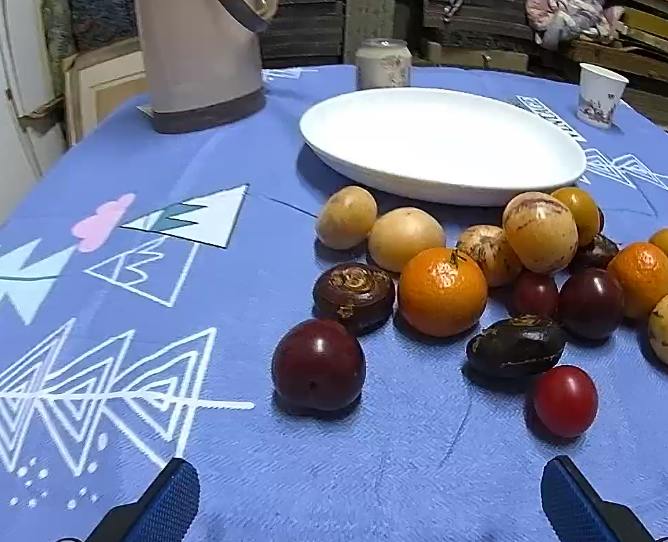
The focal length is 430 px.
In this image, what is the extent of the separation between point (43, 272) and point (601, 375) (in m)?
0.392

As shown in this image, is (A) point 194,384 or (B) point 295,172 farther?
(B) point 295,172

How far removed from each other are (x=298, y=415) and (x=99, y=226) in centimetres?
26.4

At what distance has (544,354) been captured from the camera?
0.165m

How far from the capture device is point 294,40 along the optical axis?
4.364 ft

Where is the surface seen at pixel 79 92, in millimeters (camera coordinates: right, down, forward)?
(-932, -692, 1267)

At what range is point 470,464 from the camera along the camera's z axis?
6.12 inches

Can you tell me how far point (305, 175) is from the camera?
0.363 metres

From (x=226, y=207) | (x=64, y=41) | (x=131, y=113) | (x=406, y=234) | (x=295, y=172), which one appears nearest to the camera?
(x=406, y=234)

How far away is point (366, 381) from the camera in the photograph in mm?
194

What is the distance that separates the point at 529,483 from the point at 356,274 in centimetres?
13.4

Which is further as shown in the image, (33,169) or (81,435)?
(33,169)

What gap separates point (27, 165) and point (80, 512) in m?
1.548

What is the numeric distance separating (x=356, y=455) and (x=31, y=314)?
0.826 ft

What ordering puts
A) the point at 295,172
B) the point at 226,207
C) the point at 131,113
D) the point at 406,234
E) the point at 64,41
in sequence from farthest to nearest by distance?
the point at 64,41
the point at 131,113
the point at 295,172
the point at 226,207
the point at 406,234

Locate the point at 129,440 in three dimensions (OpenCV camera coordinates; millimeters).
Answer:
(-98, 75, 172)

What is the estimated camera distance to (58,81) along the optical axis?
4.119 ft

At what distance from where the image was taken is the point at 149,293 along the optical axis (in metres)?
0.255

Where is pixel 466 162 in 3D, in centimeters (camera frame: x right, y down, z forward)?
(11.7, -10.1, 36.3)

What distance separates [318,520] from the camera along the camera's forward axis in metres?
0.141

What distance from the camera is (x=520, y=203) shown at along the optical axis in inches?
8.01

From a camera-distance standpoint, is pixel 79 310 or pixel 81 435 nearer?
pixel 81 435

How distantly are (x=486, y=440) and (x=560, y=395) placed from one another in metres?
0.038
